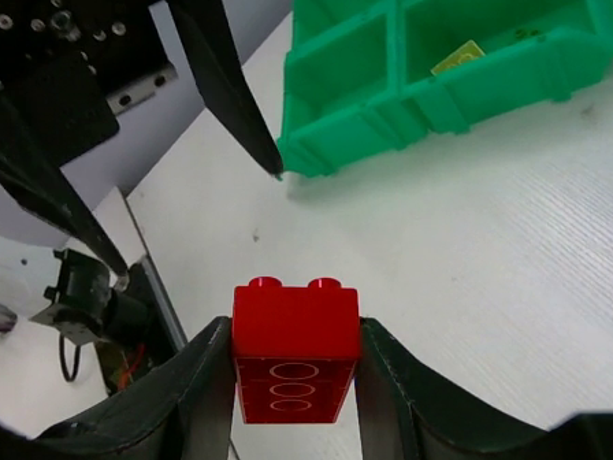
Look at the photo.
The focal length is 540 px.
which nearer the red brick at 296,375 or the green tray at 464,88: the red brick
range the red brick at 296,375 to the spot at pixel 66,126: 6.7 inches
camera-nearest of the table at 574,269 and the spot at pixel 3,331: the table at 574,269
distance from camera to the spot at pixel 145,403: 3.3 inches
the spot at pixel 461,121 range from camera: 19.9 inches
